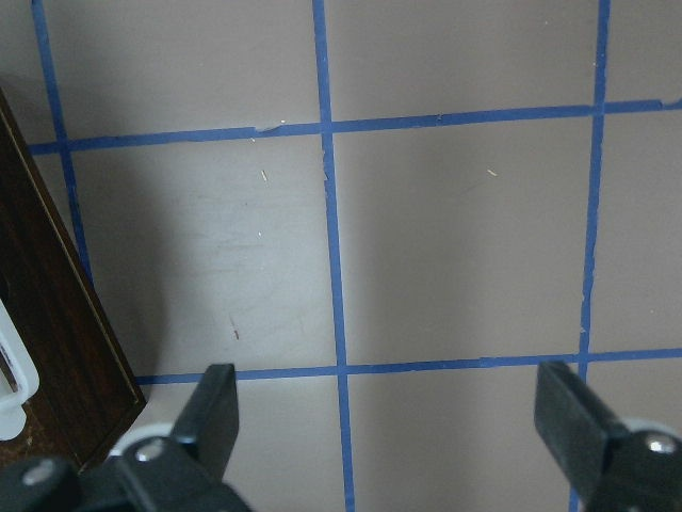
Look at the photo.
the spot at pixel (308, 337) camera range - 19.2 in
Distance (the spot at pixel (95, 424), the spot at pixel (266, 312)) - 6.8 in
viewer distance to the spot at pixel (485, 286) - 18.5 in
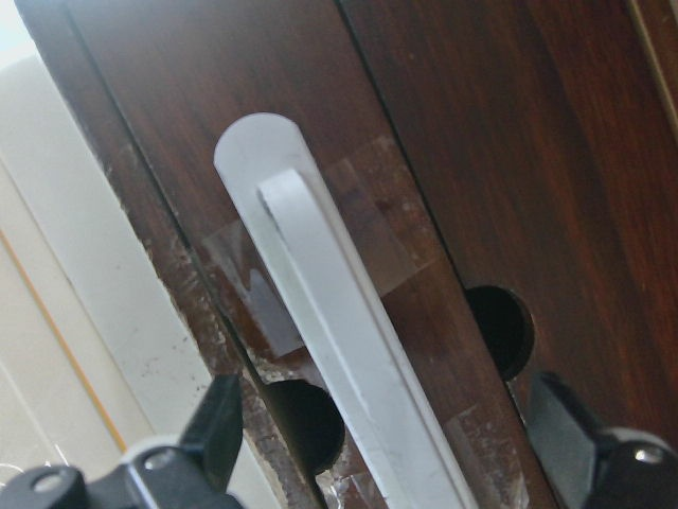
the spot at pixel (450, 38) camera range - 6.7 in
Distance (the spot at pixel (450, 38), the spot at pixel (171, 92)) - 3.8 in
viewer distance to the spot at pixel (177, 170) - 6.4 in
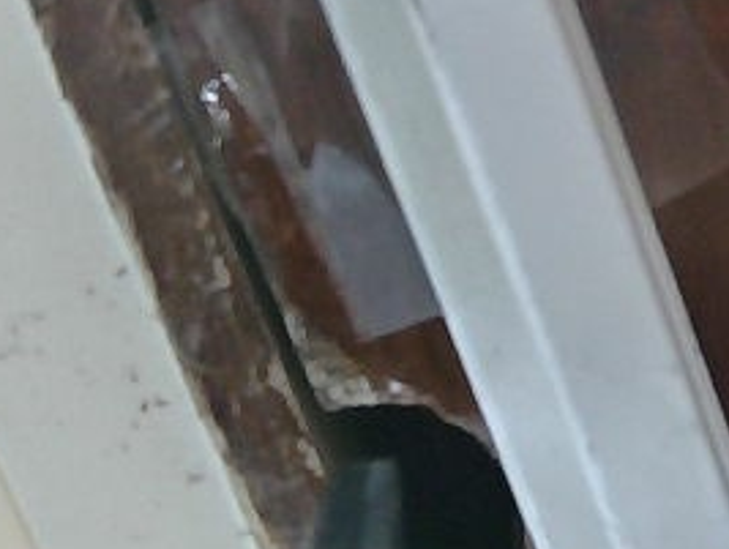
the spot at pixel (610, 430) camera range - 5.4 in
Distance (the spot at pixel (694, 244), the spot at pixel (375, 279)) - 1.7 in
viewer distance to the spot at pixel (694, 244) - 6.6 in
